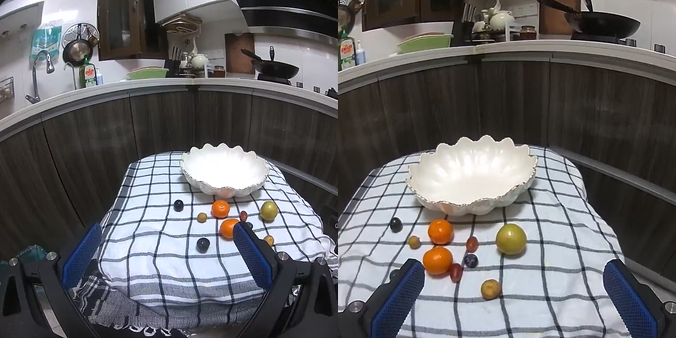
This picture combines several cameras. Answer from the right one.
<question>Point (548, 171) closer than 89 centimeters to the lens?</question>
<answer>yes</answer>
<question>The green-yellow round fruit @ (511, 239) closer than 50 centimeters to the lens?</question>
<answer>yes</answer>
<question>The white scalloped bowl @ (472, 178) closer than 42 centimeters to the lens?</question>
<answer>no</answer>
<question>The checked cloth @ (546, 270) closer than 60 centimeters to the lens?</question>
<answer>yes</answer>
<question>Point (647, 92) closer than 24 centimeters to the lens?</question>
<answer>no</answer>
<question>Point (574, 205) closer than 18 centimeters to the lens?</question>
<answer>no</answer>
